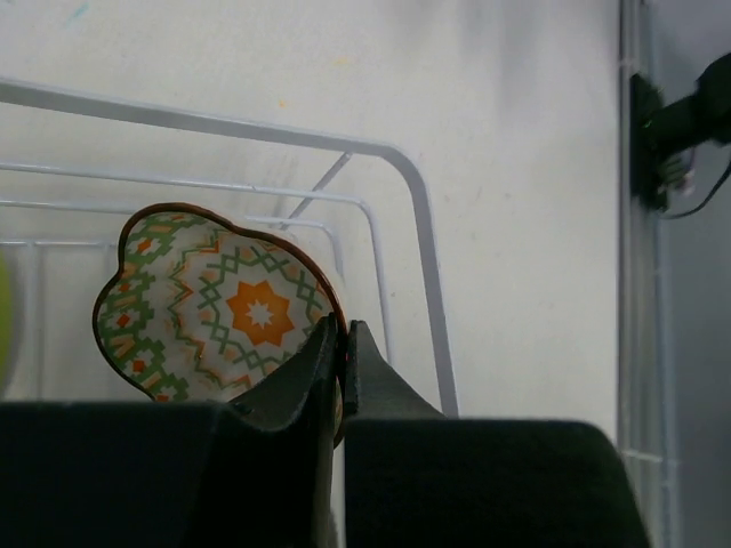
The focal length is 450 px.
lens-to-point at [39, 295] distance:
21 cm
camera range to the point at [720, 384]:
57 cm
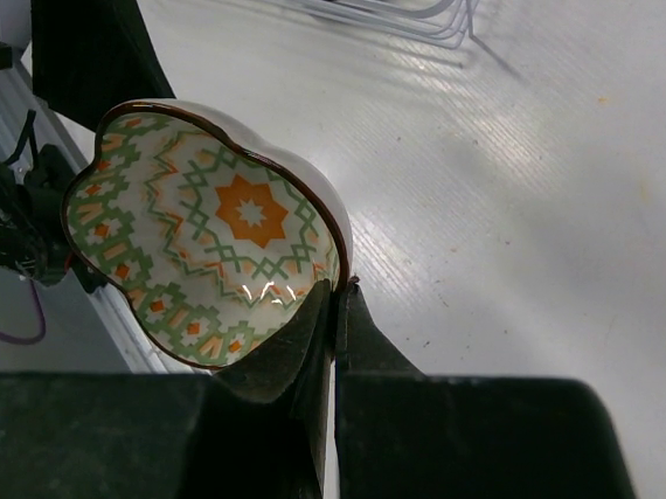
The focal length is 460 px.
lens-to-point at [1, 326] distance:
64 cm
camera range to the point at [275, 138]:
44 cm
